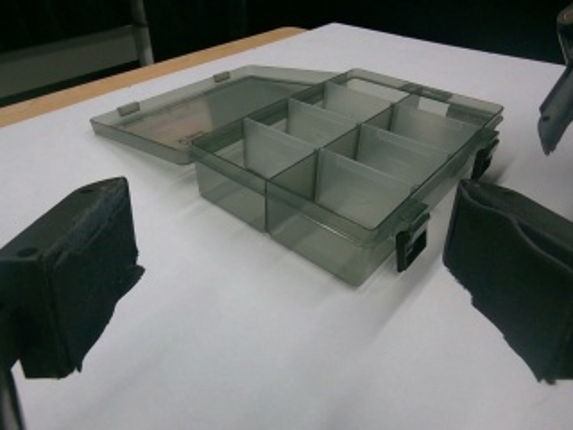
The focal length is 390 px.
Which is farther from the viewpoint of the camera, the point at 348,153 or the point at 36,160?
the point at 36,160

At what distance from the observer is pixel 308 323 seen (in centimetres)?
18.8

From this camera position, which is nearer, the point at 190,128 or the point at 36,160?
the point at 36,160

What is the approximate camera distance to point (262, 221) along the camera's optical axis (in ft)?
0.758

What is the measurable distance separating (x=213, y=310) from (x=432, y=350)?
104 mm

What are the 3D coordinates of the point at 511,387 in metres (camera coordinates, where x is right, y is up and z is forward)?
(0.094, -0.072, 0.167)

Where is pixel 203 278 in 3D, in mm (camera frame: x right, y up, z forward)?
(-45, -34, 208)

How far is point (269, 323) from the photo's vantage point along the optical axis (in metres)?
0.187

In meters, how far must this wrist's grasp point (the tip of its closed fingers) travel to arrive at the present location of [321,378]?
0.087

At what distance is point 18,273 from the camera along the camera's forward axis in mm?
60

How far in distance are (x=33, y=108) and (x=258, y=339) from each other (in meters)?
0.395

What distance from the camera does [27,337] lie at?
0.210 ft

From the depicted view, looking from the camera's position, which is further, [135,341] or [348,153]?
[348,153]

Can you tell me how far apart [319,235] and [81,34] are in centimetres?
168.4

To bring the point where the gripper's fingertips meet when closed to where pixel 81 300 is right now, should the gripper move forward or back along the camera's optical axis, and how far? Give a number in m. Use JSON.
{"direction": "back", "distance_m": 0.042}

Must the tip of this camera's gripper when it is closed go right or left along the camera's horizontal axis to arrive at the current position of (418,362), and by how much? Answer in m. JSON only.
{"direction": "right", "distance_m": 0.055}

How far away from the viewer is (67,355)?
0.067m

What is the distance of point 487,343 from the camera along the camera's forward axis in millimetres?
184

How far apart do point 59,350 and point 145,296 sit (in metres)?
0.136

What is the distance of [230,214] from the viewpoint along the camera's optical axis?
0.251 meters

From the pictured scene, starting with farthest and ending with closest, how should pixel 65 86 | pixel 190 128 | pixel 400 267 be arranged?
pixel 65 86 > pixel 190 128 > pixel 400 267

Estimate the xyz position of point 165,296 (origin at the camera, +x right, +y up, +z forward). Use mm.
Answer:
(-62, -42, 197)

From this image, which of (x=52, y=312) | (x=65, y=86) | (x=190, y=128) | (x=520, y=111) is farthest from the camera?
(x=65, y=86)

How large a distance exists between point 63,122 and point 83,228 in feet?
1.091

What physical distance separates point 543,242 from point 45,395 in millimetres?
180

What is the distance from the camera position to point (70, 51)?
1480mm

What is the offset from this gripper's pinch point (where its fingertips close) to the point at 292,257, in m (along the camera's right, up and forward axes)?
(0.000, -0.022, 0.111)
